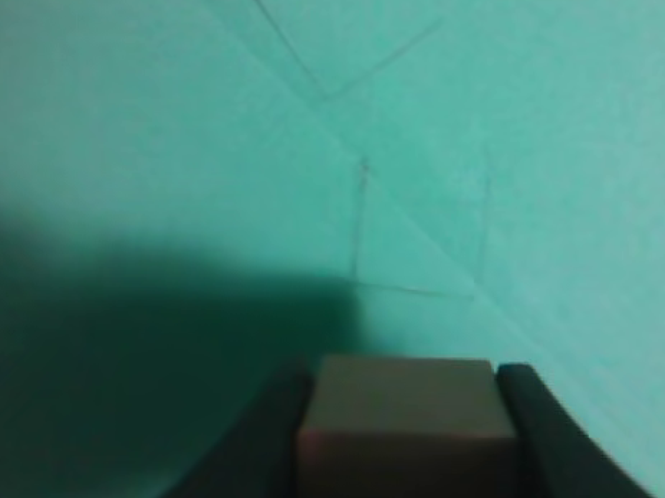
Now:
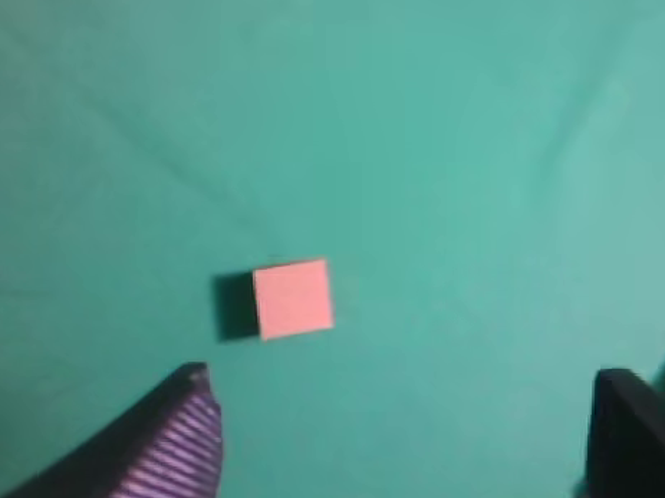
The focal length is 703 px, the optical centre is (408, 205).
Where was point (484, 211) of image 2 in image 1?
out of view
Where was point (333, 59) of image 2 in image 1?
out of view
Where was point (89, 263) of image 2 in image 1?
[51, 128]
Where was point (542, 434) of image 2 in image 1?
out of view
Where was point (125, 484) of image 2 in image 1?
on the gripper
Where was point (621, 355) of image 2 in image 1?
out of view
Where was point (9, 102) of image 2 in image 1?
out of view
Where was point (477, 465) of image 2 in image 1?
out of view
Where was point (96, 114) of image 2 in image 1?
out of view
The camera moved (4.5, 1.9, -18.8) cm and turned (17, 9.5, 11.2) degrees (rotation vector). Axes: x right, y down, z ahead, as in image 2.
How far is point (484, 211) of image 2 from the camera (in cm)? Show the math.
Same point in image 1: out of view, so can't triangulate
Depth by eye ≈ 36.7 cm
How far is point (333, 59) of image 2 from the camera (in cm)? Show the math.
Same point in image 1: out of view, so can't triangulate
Depth by eye ≈ 35.8 cm
